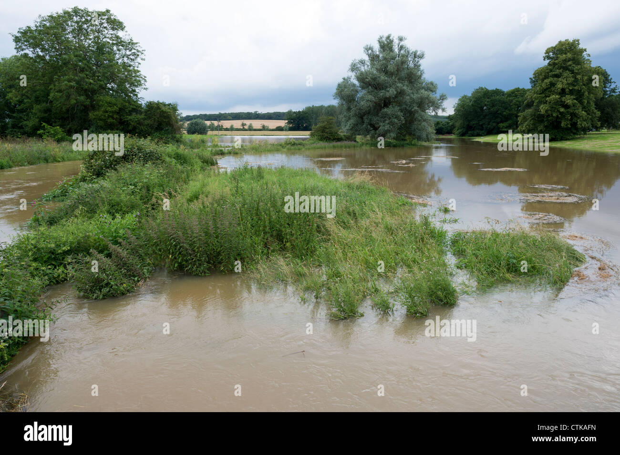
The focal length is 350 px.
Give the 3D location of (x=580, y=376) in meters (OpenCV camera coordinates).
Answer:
(3.02, 1.67, 3.96)

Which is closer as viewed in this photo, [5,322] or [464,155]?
[5,322]

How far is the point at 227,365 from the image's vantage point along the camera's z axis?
168 inches

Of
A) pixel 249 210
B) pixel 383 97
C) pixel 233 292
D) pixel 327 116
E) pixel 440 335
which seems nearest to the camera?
pixel 440 335

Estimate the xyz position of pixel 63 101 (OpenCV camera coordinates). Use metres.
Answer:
(-24.29, -12.39, 34.81)

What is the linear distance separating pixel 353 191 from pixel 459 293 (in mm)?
6184

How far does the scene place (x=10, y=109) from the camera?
41156mm

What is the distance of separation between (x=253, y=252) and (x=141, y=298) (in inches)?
93.7

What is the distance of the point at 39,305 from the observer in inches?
223

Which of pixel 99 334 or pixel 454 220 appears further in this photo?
pixel 454 220

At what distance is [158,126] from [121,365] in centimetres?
3304

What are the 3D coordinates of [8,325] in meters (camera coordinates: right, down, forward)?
(-3.81, 1.24, 4.47)

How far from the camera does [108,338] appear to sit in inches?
192

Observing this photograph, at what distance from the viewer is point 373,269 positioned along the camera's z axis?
694cm

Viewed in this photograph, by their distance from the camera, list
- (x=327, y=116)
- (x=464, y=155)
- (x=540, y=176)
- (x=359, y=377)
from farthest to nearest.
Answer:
(x=327, y=116), (x=464, y=155), (x=540, y=176), (x=359, y=377)

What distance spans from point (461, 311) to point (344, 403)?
2.75 m

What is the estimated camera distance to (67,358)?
447 centimetres

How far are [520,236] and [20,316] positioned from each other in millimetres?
8984

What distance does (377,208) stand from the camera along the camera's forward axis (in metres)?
9.55

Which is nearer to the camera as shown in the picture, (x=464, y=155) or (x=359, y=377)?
(x=359, y=377)

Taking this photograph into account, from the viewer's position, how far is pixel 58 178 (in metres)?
18.0

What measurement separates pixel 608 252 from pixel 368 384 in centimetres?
709

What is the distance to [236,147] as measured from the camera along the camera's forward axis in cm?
3884
